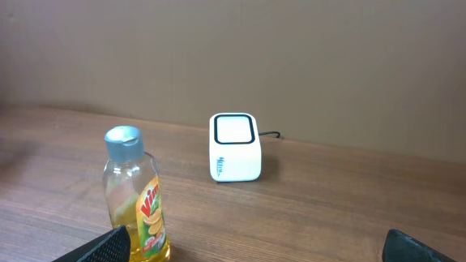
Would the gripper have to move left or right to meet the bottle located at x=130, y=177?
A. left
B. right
A.
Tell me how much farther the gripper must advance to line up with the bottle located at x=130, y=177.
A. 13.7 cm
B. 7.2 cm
A.
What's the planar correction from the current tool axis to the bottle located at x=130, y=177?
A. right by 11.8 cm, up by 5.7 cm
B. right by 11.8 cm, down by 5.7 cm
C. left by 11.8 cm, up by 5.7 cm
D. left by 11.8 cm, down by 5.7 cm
D.
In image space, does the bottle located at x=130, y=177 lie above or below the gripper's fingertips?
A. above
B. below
A.
